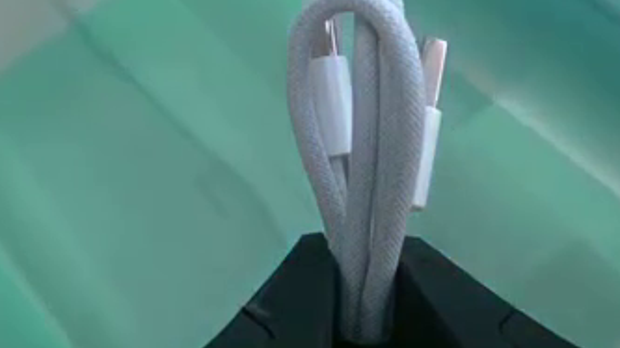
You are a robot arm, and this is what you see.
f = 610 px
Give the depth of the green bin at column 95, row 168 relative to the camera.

224 millimetres

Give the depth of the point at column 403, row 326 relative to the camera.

95 millimetres

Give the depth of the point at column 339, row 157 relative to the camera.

98 millimetres

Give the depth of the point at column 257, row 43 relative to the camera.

247 millimetres

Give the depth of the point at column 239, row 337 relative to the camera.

69 millimetres

